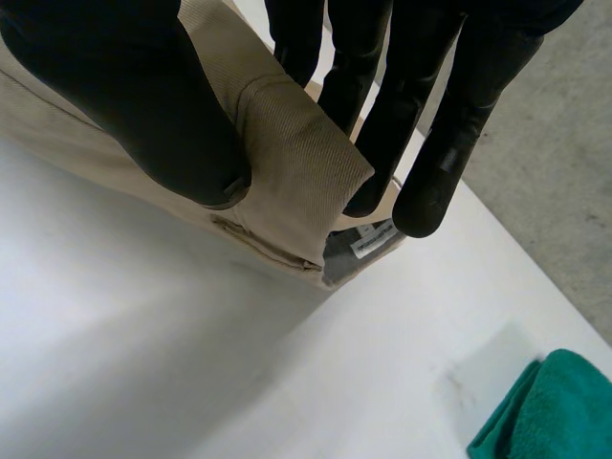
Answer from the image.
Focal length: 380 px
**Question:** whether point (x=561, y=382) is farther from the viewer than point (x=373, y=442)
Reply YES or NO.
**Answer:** YES

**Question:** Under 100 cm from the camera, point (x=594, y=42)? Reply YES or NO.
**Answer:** YES

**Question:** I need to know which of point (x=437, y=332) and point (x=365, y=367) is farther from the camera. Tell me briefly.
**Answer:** Point (x=437, y=332), I'd say.

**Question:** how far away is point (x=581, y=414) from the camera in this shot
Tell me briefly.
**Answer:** It's about 33.7 cm away.

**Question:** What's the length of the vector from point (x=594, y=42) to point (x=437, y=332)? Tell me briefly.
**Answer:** It's about 46.6 cm.

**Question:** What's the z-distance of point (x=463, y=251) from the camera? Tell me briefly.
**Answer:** I'd estimate 50.3 cm.

